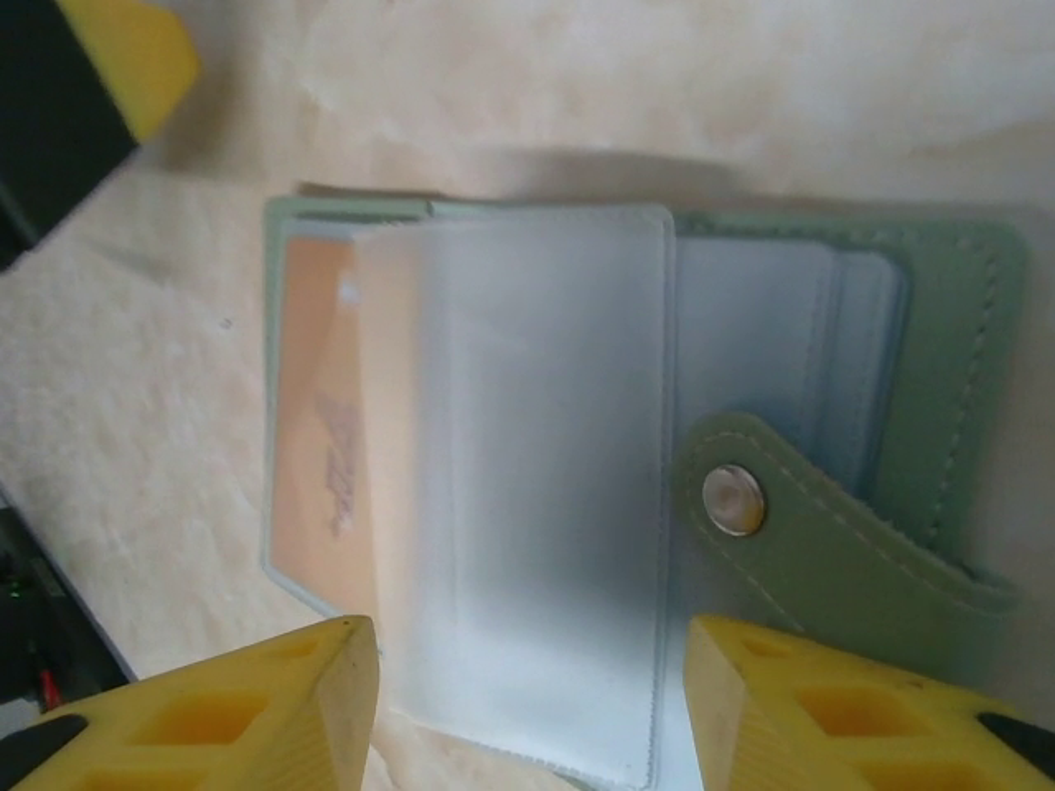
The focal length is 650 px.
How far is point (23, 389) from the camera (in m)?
0.36
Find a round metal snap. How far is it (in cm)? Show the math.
Pixel: (734, 500)
Edges: (717, 467), (751, 535)
Apparent size = sqrt((751 - 717)^2 + (535 - 467)^2) = 76 px
Physical size: about 1.0 cm
Depth = focal length * physical size / apparent size = 650 * 1.0 / 76 = 8.6 cm
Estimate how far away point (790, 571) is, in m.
0.09
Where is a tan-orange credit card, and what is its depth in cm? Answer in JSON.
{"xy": [315, 429], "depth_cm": 16.4}
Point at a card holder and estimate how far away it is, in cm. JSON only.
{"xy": [965, 365], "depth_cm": 8.0}
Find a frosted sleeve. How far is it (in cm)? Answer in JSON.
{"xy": [513, 496], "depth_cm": 11.8}
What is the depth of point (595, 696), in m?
0.11
